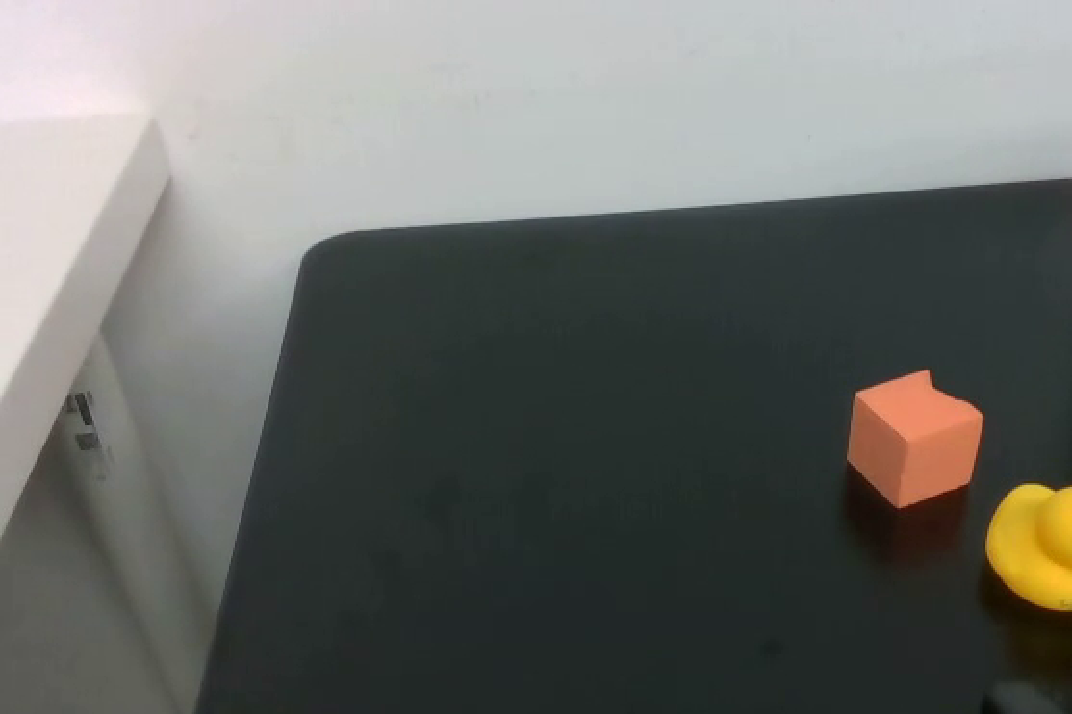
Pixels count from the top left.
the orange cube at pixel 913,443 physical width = 58mm
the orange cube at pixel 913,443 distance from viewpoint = 486mm
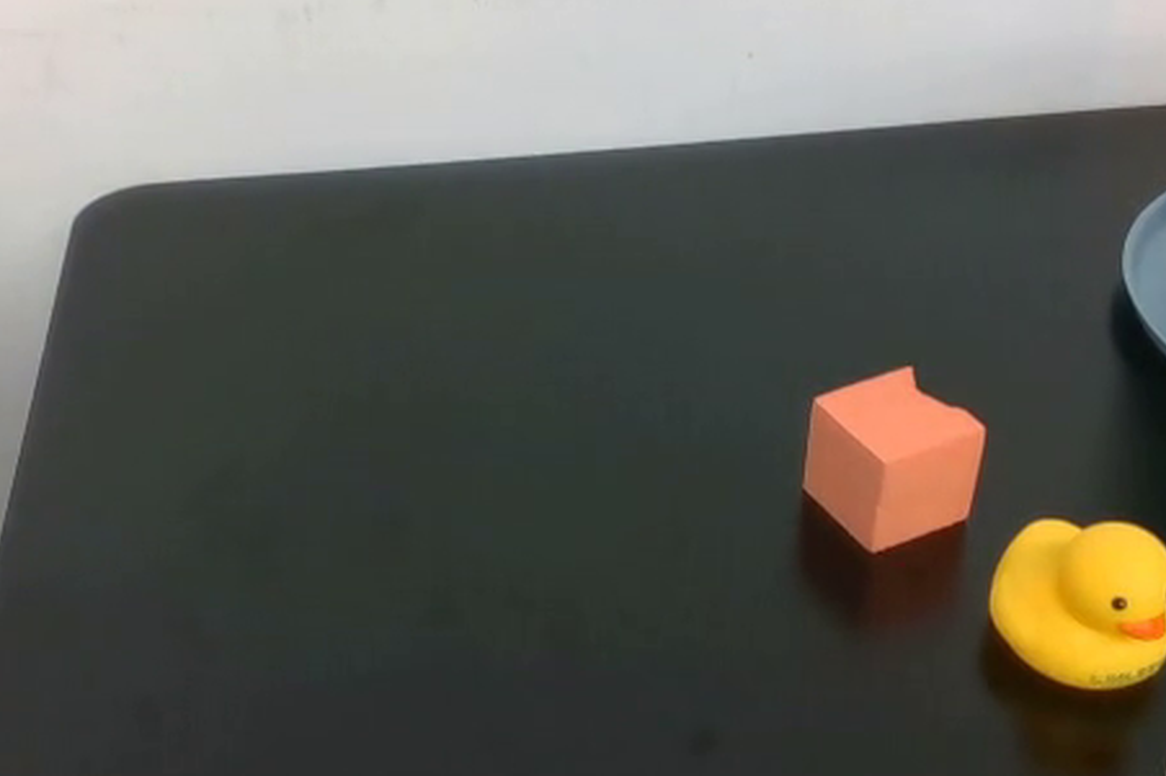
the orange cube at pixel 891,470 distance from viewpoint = 487mm
